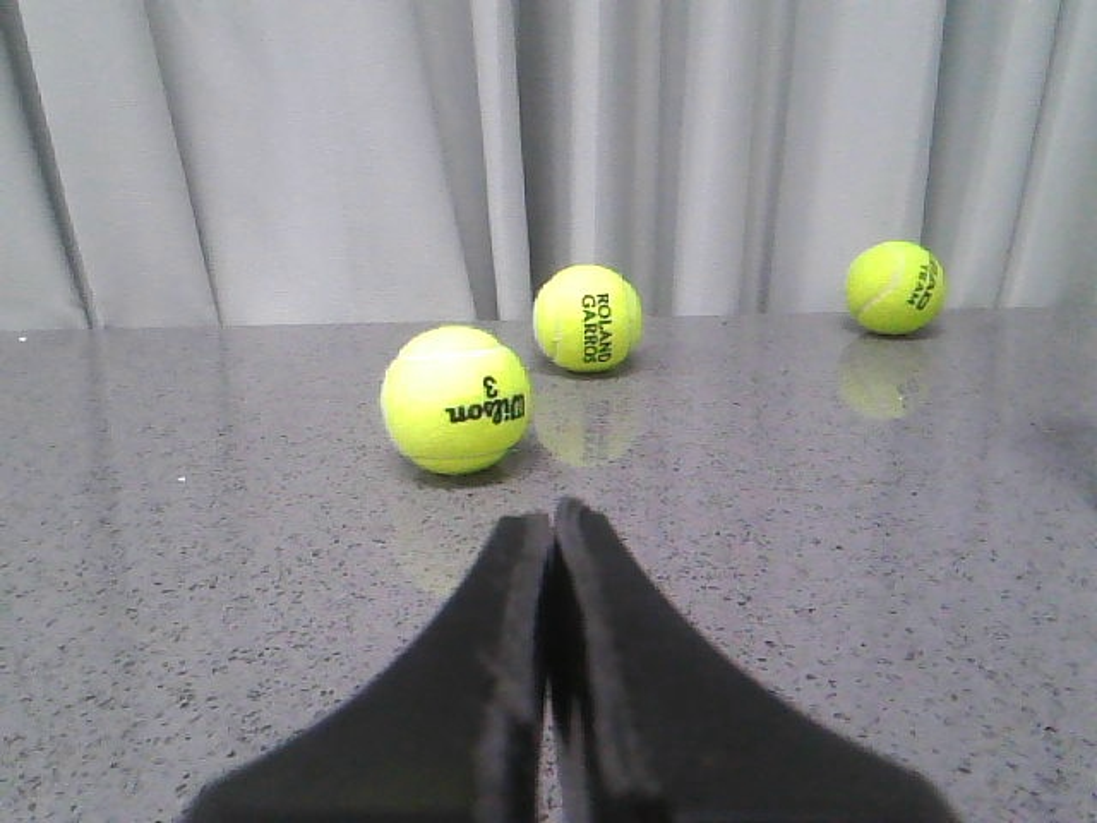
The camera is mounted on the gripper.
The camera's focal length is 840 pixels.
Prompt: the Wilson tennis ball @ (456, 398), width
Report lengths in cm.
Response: 6.8 centimeters

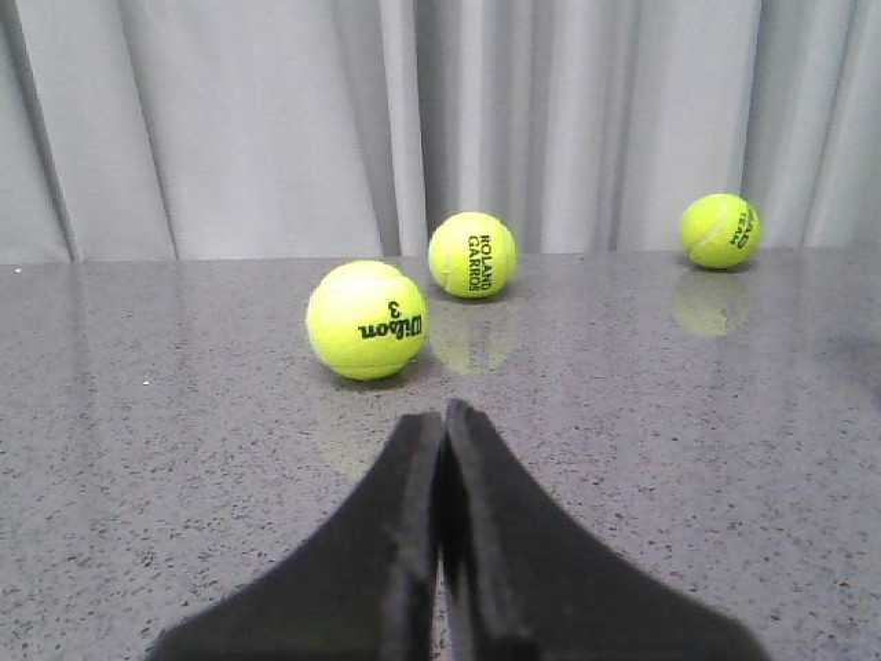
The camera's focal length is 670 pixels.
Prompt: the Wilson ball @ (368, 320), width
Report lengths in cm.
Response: 6.8 centimeters

